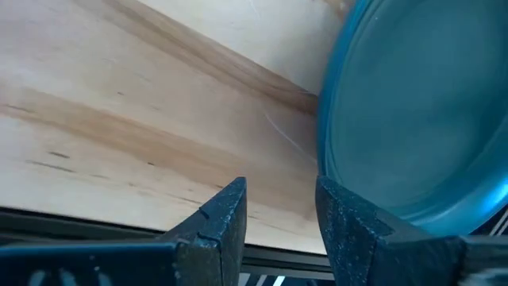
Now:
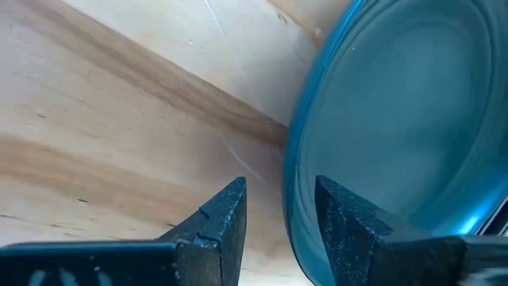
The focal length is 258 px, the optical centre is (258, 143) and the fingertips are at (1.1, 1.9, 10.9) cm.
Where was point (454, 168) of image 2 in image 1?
[484, 139]
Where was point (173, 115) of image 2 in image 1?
[219, 88]
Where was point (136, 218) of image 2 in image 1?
[193, 180]
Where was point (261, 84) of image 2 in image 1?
[293, 58]
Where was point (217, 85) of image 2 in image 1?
[256, 61]
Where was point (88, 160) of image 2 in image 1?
[153, 129]
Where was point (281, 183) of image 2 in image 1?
[316, 151]
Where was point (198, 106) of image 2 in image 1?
[239, 80]
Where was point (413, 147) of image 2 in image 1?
[439, 121]
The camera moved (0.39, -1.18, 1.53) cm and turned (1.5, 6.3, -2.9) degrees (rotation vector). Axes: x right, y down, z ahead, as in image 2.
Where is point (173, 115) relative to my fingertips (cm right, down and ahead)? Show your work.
Match in image 1: (219, 88)
Lens distortion: small
Corrected for the turn = (219, 88) rotated by (-1.5, -6.3, 2.9) degrees = (192, 91)
Disparity in y = 91 - 115 = -24 px
Pixels from centre = 91 - 143 = -52 px
Depth = (focal length × move down - pixels from centre × move ahead) / disparity = (258 × (-1.18) - (-52) × 1.53) / (-24) = (-304.44 - (-79.56)) / (-24) = -224.88 / (-24) = 9.4 cm
Right of the camera = (x - centre x) × depth / focal length = (173 - 258) × 9.4 / 258 = -3.1 cm
Down from the camera = (y - centre y) × depth / focal length = (115 - 143) × 9.4 / 258 = -1.0 cm
From the fingertips = (right, down, depth) - fingertips = (-3.1, -1.0, 9.4) - (1.1, 1.9, 10.9) = (-4.2, -2.9, -1.5) cm
Would the fingertips close on that exact spot? no
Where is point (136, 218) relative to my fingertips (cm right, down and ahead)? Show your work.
Match in image 1: (193, 180)
Lens distortion: small
Corrected for the turn = (193, 180) rotated by (-1.5, -6.3, 2.9) degrees = (159, 184)
Disparity in y = 184 - 218 = -34 px
Pixels from centre = 184 - 143 = 41 px
Depth = (focal length × move down - pixels from centre × move ahead) / disparity = (258 × (-1.18) - 41 × 1.53) / (-34) = (-304.44 - 62.73) / (-34) = -367.17 / (-34) = 10.8 cm
Right of the camera = (x - centre x) × depth / focal length = (136 - 258) × 10.8 / 258 = -5.1 cm
Down from the camera = (y - centre y) × depth / focal length = (218 - 143) × 10.8 / 258 = 3.1 cm
From the fingertips = (right, down, depth) - fingertips = (-5.1, 3.1, 10.8) - (1.1, 1.9, 10.9) = (-6.2, 1.2, -0.1) cm
Would the fingertips close on that exact spot? no
